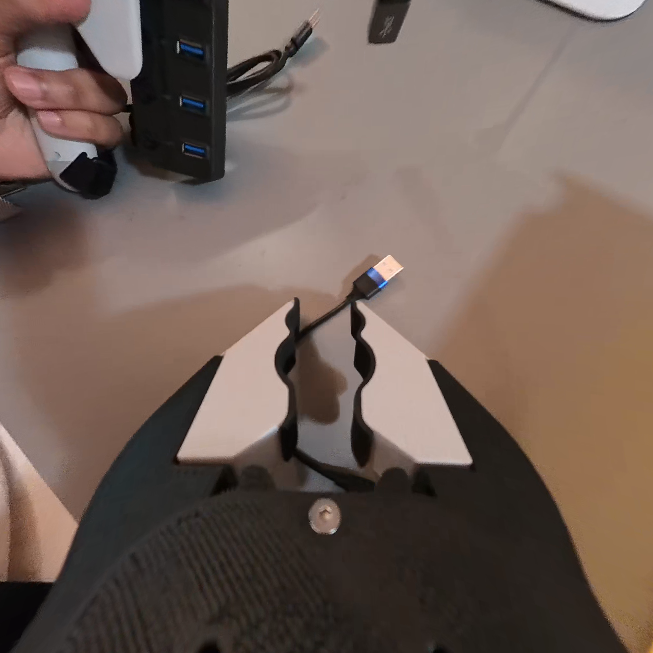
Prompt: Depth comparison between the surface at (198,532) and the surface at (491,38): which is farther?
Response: The surface at (491,38)

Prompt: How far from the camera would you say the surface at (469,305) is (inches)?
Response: 6.4 in

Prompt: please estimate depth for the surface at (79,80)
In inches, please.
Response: 5.9 in

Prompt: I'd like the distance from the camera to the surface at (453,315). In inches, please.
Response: 6.4 in

